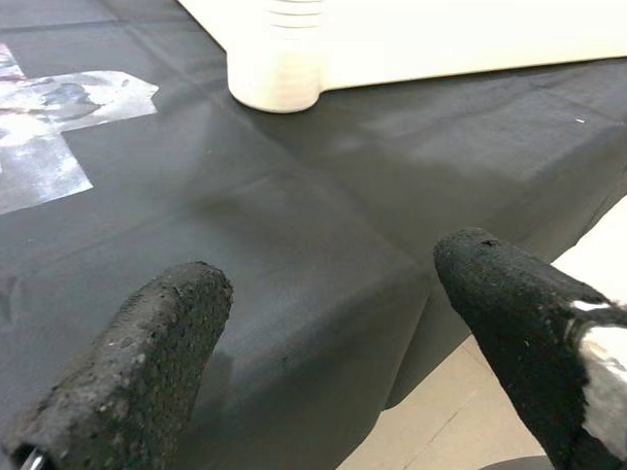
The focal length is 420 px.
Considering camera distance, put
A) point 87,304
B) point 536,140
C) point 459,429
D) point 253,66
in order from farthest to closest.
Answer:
point 459,429 > point 536,140 > point 253,66 > point 87,304

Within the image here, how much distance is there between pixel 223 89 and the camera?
0.238 metres

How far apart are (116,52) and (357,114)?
0.149 m

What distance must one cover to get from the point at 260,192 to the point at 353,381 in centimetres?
8.9

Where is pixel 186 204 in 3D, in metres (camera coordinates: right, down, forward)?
(-0.051, -0.012, 0.168)

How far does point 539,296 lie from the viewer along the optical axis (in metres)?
0.067

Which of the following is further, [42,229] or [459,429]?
[459,429]

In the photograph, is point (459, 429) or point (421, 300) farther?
point (459, 429)

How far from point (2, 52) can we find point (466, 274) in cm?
26.7

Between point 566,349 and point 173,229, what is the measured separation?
133 mm

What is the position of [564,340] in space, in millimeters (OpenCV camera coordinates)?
(38, 16, 61)

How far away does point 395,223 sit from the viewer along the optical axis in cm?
18.3

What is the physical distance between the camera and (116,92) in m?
0.215

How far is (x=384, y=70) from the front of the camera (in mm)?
264

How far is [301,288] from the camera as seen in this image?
0.490 ft

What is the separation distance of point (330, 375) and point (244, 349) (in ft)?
0.130

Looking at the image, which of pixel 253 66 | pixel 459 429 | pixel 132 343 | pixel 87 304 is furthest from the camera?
pixel 459 429

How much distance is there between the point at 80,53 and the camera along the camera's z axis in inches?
9.39

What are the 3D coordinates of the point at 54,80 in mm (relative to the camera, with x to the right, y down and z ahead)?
(-133, -79, 213)

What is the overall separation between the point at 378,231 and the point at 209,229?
7.0 centimetres

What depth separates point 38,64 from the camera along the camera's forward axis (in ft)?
0.728

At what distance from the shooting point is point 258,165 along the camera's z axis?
0.194m

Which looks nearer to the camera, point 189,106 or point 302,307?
point 302,307
